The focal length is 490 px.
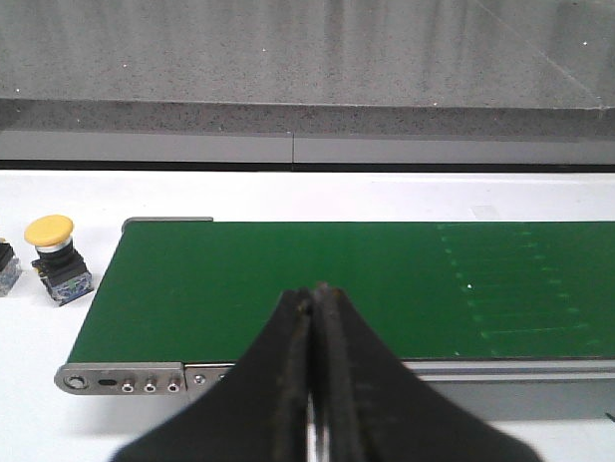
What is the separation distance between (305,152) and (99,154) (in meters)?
0.262

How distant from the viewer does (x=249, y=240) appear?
1.385 ft

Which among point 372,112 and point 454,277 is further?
point 372,112

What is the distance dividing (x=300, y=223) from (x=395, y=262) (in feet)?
0.308

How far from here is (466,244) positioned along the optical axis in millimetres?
424

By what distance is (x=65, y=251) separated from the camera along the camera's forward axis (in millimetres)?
427

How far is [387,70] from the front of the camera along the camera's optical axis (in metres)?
0.669

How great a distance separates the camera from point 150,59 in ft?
2.210

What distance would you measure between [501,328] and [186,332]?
22.1cm

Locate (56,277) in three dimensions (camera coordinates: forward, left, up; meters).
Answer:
(0.433, 0.219, -0.041)

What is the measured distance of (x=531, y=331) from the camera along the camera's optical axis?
0.350 metres

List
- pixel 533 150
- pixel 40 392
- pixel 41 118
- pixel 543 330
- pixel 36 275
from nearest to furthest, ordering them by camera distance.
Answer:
pixel 543 330 → pixel 40 392 → pixel 36 275 → pixel 41 118 → pixel 533 150

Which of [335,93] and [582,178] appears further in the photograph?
[582,178]

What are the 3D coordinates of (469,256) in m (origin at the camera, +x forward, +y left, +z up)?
(0.412, -0.136, -0.022)

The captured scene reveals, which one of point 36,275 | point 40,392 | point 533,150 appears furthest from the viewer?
point 533,150

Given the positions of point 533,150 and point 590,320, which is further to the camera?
point 533,150

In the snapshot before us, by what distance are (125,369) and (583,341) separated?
0.309 m

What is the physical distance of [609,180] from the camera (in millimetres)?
642

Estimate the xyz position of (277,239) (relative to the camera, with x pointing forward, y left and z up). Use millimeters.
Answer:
(423, 26, -8)

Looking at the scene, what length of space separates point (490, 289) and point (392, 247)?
0.084 metres

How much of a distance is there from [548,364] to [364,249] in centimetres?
15.8

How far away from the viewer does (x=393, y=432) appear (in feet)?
0.206

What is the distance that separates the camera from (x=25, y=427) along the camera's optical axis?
358 millimetres
